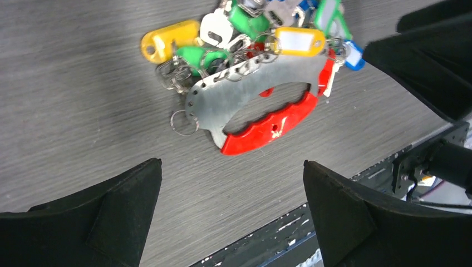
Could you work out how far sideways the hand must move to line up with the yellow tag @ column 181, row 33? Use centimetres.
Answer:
left 3.7cm
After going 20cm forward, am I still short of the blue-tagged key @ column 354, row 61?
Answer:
no
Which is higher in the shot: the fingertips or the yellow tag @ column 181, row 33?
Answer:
the yellow tag @ column 181, row 33
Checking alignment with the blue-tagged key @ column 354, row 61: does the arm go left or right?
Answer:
right
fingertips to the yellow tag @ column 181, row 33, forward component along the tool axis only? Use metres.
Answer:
0.085m
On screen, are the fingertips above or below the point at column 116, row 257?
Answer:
above
